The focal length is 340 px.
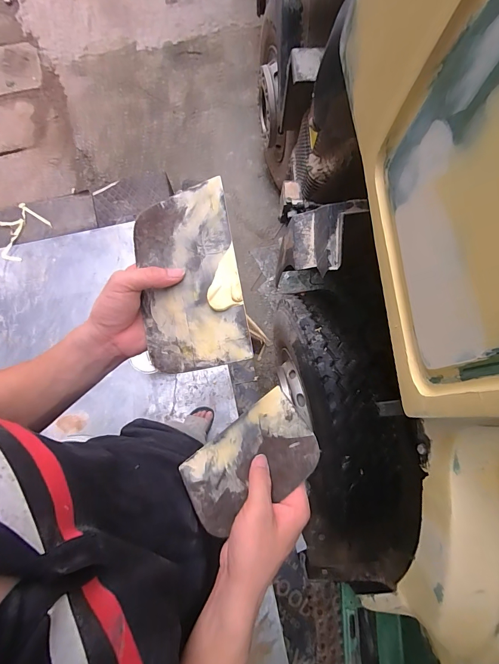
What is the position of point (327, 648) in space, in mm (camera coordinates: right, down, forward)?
(296, 1204, 1285)

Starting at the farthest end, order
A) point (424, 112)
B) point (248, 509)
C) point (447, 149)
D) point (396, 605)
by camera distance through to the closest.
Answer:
1. point (396, 605)
2. point (424, 112)
3. point (447, 149)
4. point (248, 509)

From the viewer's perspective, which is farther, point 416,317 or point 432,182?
point 416,317

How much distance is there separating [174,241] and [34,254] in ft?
4.581

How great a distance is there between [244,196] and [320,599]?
2224mm

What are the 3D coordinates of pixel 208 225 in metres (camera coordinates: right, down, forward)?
(-0.042, -0.108, 0.343)

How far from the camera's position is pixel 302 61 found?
1.132 meters

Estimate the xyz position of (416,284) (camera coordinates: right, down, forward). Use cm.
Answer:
(25.1, -7.2, 50.6)

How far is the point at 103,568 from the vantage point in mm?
242

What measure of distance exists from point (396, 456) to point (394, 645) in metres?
0.547

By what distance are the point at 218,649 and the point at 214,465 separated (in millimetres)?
157

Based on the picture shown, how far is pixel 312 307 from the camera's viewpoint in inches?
52.69

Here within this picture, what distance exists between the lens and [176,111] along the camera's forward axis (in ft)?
7.864

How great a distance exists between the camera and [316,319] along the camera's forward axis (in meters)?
1.283

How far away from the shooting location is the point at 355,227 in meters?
1.661

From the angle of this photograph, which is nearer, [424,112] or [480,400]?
[480,400]

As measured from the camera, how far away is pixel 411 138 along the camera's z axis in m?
0.490

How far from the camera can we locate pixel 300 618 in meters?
1.190

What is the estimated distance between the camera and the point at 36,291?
1414 mm

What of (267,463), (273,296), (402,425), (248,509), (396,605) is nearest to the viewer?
(248,509)

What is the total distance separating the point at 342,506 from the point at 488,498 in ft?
2.785

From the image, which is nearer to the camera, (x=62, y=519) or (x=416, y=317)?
(x=62, y=519)

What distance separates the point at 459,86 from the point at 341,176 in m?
0.876
